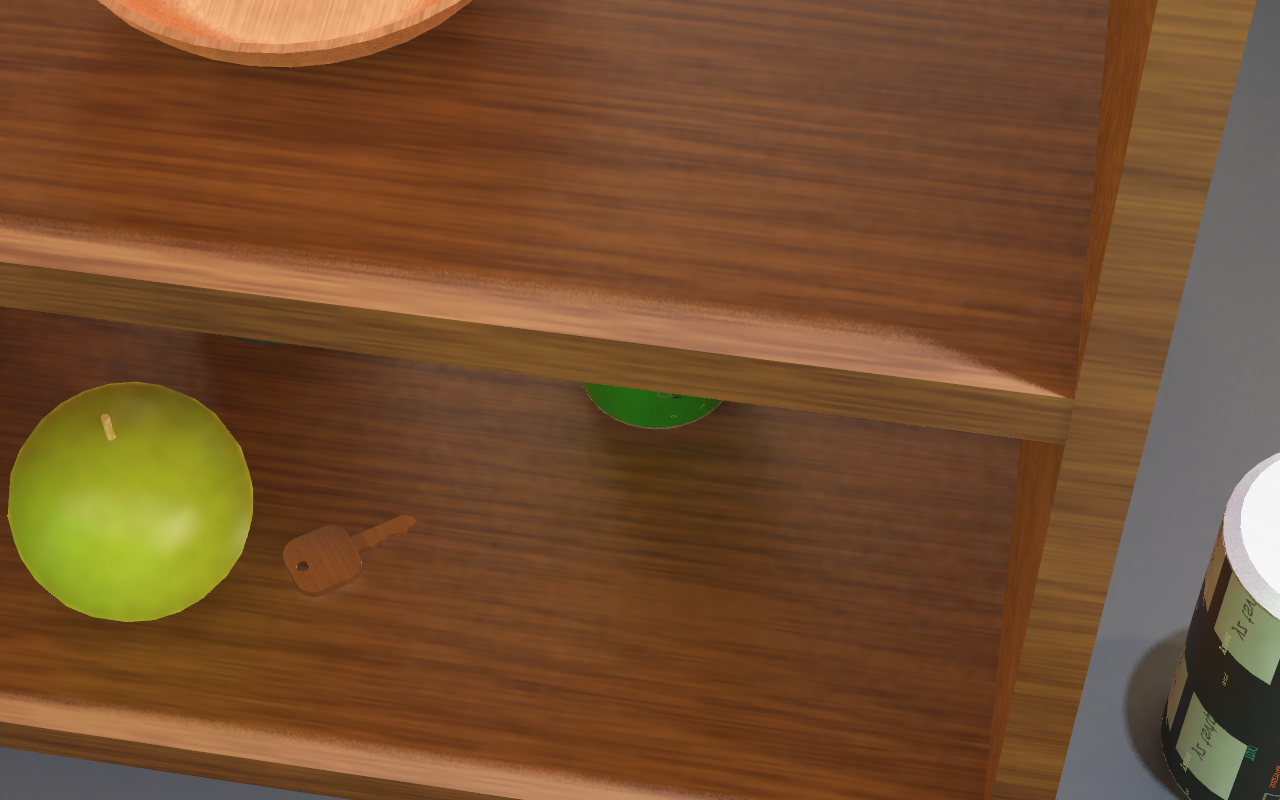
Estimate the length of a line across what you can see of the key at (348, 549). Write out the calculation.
Physical size ~ 4.4 cm
Edges: (290, 574), (415, 521)
Apparent size = sqrt((415 - 290)**2 + (574 - 521)**2) = 136 px
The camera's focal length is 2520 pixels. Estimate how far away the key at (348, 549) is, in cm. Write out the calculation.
Depth = focal length * physical size / apparent size = 2520 * 4.4 / 136 = 81.5 cm
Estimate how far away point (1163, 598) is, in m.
0.82
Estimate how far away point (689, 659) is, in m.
0.79
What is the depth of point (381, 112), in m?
0.61
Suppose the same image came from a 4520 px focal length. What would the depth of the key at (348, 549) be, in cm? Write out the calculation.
Depth = focal length * physical size / apparent size = 4520 * 4.4 / 136 = 146.2 cm
